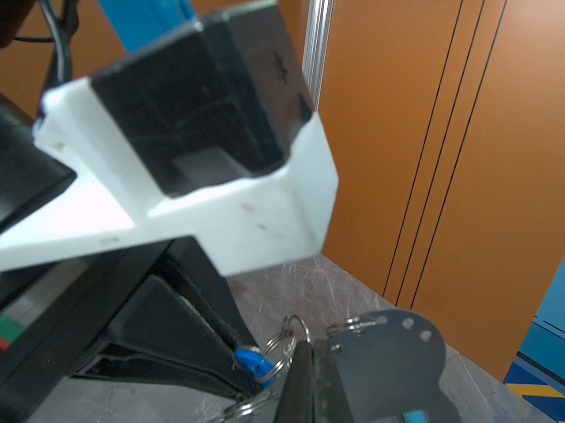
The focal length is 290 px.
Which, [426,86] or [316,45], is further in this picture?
[316,45]

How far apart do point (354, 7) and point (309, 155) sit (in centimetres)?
75.5

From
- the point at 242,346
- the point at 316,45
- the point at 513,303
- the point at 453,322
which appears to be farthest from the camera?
the point at 316,45

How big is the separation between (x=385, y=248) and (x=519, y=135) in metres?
0.36

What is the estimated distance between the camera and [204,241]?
6.3 centimetres

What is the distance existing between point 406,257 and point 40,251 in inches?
27.08

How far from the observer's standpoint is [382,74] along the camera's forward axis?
0.62m

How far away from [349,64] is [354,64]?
1.9 cm

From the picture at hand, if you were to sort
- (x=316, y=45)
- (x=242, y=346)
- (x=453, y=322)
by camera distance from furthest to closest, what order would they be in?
(x=316, y=45), (x=453, y=322), (x=242, y=346)

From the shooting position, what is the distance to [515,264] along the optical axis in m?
0.49

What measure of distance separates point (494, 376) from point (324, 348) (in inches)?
26.67

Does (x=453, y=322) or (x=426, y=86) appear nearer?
(x=426, y=86)

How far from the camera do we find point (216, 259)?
65mm

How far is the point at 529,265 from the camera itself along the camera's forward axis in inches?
18.70

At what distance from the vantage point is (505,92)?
0.45 metres

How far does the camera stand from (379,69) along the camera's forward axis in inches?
24.65

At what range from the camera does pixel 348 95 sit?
704mm

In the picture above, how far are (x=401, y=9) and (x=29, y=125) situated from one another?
0.68 meters

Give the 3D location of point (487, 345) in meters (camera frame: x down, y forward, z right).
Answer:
(0.251, 0.557, 0.411)

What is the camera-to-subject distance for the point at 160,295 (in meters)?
0.11

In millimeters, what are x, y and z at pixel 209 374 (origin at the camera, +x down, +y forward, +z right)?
(60, 124, -28)

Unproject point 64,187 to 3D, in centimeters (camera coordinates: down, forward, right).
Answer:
(-0.8, 10.5, -7.3)

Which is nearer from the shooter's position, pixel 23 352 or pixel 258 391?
pixel 23 352
